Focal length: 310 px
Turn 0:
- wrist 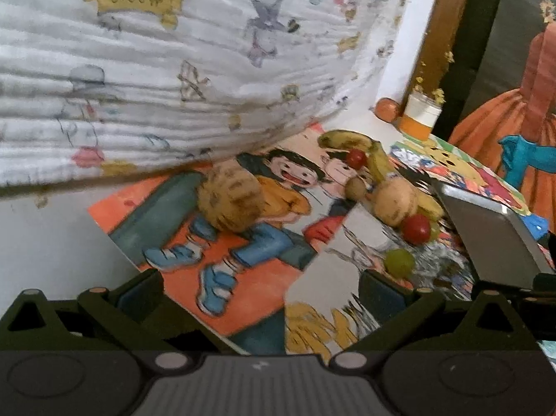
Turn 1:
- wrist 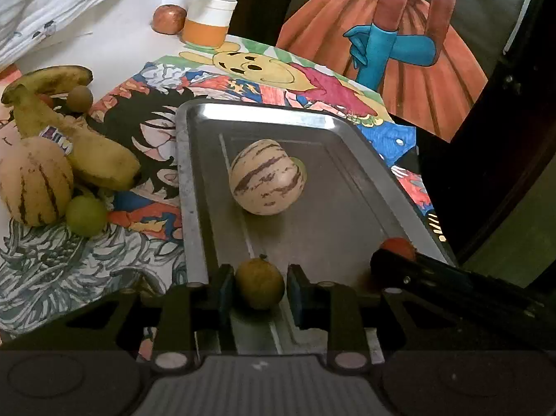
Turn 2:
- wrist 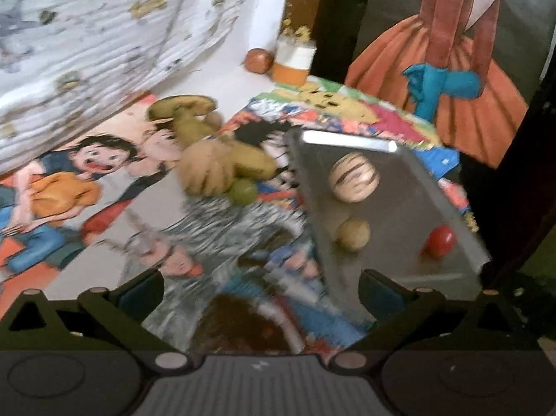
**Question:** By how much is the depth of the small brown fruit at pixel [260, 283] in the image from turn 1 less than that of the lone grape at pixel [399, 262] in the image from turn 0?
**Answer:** 3.4 inches

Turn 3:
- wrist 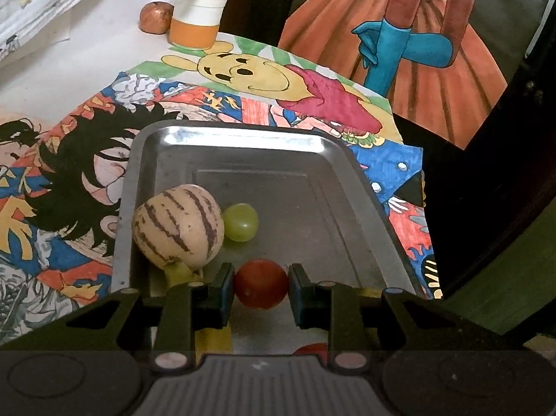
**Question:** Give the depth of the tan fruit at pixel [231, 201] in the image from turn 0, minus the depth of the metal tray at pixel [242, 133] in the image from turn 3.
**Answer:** -2.7 inches

